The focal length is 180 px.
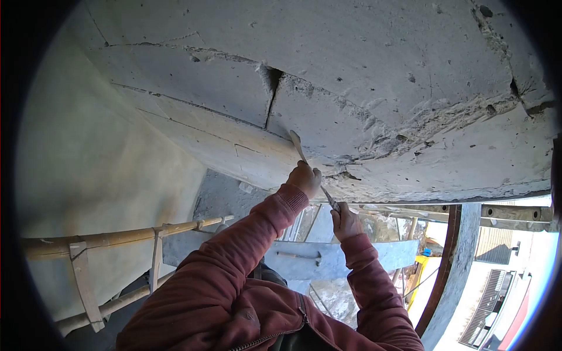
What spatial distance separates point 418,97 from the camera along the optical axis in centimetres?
14.6

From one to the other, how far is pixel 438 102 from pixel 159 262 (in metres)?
1.069

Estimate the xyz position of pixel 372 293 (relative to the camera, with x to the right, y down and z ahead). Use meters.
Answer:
(0.179, 0.248, 0.306)

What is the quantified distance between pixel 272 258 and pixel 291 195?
963 mm

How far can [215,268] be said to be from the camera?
0.223 m

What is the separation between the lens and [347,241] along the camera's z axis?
399 millimetres

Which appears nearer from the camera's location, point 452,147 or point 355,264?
point 452,147

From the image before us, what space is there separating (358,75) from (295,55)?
7.2cm

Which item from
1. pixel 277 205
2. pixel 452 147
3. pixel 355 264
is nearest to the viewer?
pixel 452 147

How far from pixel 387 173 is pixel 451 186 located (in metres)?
0.159

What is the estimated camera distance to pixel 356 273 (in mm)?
360

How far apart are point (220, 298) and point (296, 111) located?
0.972ft

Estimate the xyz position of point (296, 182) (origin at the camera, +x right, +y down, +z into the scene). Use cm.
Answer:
(1.5, 0.7, 39.5)

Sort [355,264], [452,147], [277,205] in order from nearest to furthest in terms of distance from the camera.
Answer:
1. [452,147]
2. [277,205]
3. [355,264]

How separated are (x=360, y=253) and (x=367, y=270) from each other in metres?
0.045

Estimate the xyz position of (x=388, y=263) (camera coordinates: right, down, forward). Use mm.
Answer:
(988, 842, 1463)

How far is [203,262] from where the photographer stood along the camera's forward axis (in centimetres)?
23.2

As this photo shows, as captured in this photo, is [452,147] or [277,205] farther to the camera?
[277,205]

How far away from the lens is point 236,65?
20.2 cm

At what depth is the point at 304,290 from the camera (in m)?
2.003

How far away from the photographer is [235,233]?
0.297 m

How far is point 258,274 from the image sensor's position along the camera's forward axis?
20.84 inches
